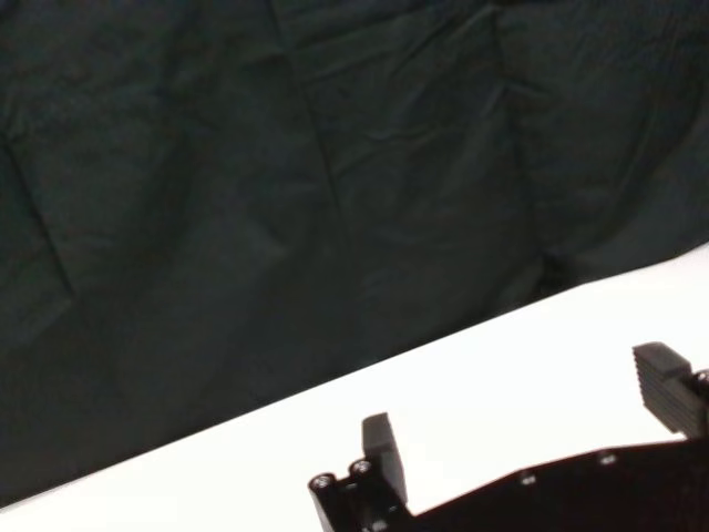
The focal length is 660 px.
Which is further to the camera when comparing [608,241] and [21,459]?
[608,241]

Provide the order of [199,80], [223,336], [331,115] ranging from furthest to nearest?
[223,336] > [331,115] > [199,80]

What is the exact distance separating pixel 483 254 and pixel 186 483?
305 millimetres

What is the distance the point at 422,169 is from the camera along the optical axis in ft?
1.764

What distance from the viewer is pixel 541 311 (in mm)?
577

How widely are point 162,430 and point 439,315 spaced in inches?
9.91

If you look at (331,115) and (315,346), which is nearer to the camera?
(331,115)

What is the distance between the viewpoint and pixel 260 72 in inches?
18.71

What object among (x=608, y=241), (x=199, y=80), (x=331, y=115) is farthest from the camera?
(x=608, y=241)

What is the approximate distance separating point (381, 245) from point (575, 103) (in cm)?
19.8

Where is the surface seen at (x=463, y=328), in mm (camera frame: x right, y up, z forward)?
(91, -45, 599)

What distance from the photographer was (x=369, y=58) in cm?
49.5

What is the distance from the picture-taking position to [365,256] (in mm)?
544

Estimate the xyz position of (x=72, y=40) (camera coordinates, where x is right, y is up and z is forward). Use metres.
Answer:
(-0.191, 0.157, 0.443)

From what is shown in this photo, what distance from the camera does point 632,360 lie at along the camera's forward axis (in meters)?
0.450

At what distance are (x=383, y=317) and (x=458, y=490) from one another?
8.39 inches

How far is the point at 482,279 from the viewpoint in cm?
59.1

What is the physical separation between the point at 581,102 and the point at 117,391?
1.444 feet

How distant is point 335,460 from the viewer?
1.468ft

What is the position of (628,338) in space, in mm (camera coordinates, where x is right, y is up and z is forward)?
(192, -44, 483)

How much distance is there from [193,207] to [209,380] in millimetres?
143

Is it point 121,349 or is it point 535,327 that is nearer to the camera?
point 121,349

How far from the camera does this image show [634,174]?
575mm
